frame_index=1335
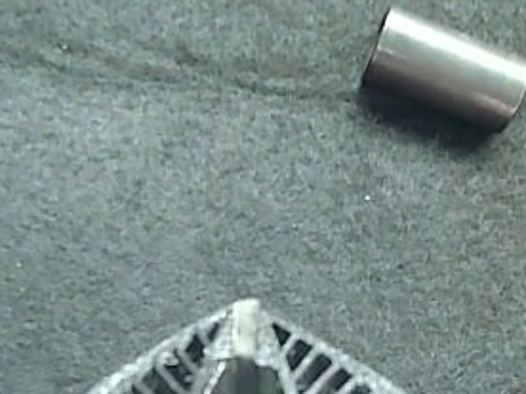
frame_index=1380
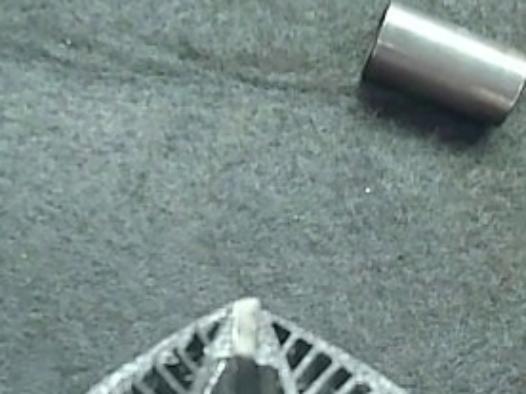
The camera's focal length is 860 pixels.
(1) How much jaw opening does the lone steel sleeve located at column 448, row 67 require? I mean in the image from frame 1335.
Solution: 1.7 centimetres.
